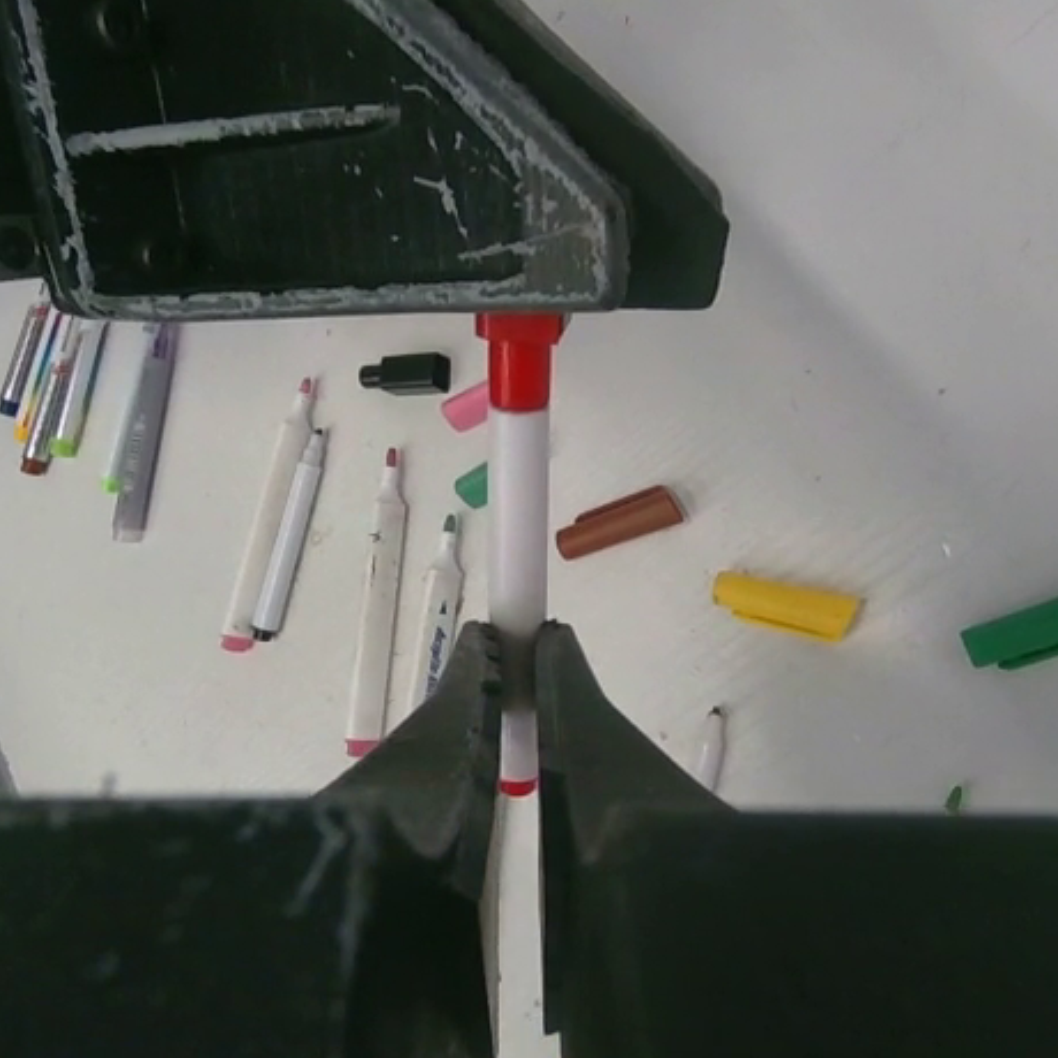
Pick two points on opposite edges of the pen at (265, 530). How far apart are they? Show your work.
Real span ≈ 11.1 cm
Edges: (232, 652), (307, 379)
Apparent span = √((307 - 232)² + (652 - 379)²) = 283 px
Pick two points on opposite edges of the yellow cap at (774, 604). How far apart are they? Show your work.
Real span ≈ 4.0 cm
Edges: (714, 593), (852, 620)
Apparent span = √((852 - 714)² + (620 - 593)²) = 141 px
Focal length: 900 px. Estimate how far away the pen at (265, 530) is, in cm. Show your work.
Distance from the camera = focal length · real span / apparent span = 900 · 11.1 / 283 = 35.3 cm
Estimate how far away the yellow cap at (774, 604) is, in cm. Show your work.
Distance from the camera = focal length · real span / apparent span = 900 · 4.0 / 141 = 25.5 cm
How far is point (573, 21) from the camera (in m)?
0.321
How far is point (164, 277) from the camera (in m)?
0.130
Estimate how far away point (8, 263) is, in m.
0.130
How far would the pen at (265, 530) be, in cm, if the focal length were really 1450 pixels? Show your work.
Distance from the camera = focal length · real span / apparent span = 1450 · 11.1 / 283 = 56.9 cm
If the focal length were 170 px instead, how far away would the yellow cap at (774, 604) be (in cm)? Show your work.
Distance from the camera = focal length · real span / apparent span = 170 · 4.0 / 141 = 4.8 cm
